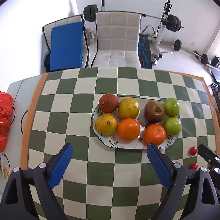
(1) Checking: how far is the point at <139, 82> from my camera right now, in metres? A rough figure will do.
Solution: 0.38 m.
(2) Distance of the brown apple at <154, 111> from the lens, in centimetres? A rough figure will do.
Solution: 26 cm.
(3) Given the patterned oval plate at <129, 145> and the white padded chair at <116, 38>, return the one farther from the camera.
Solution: The white padded chair.
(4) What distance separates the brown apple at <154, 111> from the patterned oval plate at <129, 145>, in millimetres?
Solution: 114 mm.
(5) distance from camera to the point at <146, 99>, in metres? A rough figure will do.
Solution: 0.32 m.
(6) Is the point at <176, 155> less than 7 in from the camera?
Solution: No.
